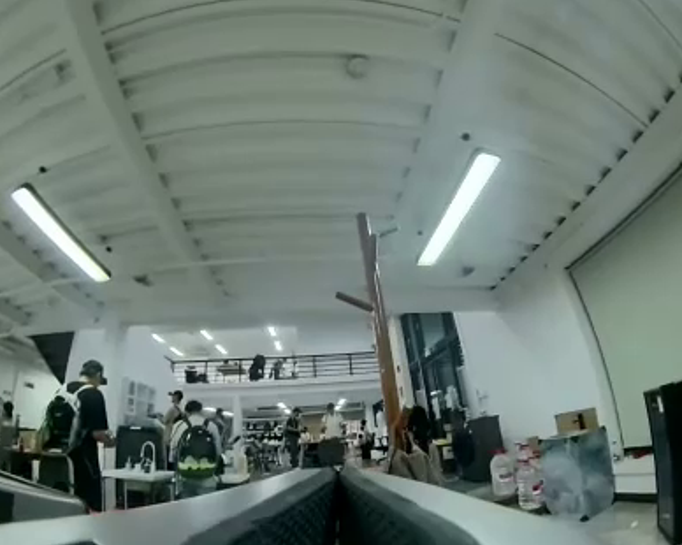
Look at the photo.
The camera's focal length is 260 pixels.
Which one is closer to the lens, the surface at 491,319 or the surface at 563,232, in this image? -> surface at 563,232
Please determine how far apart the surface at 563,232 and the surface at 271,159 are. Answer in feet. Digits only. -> 11.1
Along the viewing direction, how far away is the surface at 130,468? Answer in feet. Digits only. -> 7.3
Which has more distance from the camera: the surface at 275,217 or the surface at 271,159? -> surface at 275,217
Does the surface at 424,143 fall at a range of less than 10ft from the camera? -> yes
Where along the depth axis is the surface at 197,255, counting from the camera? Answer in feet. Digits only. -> 9.1
